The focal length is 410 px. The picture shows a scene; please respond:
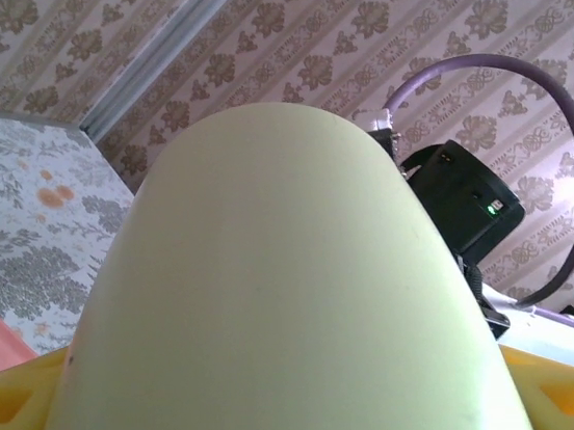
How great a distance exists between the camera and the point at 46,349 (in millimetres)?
431

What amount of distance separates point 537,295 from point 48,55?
76.2 cm

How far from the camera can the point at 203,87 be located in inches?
32.35

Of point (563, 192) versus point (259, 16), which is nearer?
point (563, 192)

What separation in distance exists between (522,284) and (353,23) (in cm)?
56.1

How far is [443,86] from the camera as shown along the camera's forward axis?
72.3 cm

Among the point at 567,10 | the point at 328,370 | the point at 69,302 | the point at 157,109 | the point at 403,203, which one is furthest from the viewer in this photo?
the point at 157,109

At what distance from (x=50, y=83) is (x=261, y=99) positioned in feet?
1.261

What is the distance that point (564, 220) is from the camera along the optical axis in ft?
2.289

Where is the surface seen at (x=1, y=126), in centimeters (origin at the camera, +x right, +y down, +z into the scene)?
(-45.3, -14.1, 62.5)

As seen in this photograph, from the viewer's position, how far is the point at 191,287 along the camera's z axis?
0.206ft

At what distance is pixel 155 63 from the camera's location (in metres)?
0.827

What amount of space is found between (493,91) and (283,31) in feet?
1.300

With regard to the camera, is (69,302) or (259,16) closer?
(69,302)

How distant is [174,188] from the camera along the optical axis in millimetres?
82

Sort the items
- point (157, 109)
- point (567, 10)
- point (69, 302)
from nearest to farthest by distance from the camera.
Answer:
point (69, 302) < point (567, 10) < point (157, 109)

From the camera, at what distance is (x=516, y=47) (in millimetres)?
692

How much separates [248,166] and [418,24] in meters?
0.761

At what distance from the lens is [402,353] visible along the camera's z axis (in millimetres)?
56

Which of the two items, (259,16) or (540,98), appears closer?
(540,98)

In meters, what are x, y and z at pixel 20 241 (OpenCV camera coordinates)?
(-0.340, 0.034, 0.503)

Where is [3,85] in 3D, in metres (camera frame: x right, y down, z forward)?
(-0.464, -0.212, 0.643)

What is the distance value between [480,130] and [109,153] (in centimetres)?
75.4
